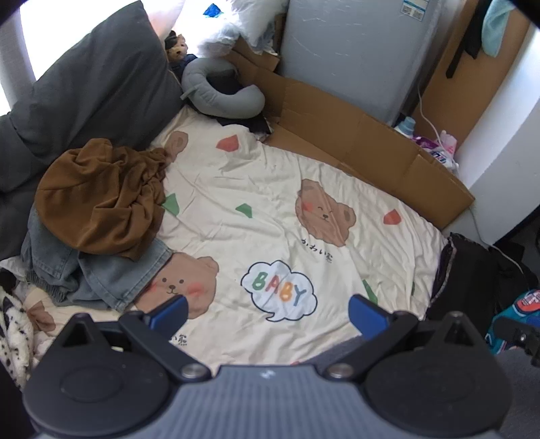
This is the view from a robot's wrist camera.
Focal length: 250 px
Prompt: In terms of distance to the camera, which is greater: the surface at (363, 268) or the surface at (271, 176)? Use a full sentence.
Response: Between the surface at (363, 268) and the surface at (271, 176), the greater distance from the camera belongs to the surface at (271, 176).

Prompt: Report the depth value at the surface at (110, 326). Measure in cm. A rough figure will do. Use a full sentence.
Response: Looking through the camera, the surface at (110, 326) is about 8 centimeters away.

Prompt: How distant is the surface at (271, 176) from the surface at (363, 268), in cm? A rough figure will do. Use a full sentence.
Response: The segment joining the surface at (363, 268) and the surface at (271, 176) has a length of 38 centimeters.

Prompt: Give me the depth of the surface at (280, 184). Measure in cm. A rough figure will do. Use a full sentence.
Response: The photo places the surface at (280, 184) at a depth of 73 centimeters.

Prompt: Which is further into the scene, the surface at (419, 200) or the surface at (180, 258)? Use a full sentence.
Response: Between the surface at (419, 200) and the surface at (180, 258), the one lying at greater depth is the surface at (419, 200).

